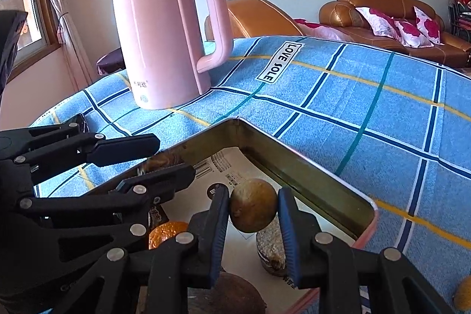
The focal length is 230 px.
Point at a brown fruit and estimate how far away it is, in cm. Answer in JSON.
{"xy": [253, 200], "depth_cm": 10.8}
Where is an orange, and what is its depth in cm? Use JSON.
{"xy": [164, 232], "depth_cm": 12.9}
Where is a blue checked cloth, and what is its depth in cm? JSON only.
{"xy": [408, 130], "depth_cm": 21.1}
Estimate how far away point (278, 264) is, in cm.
11.8
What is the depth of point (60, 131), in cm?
12.0
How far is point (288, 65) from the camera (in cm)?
33.3
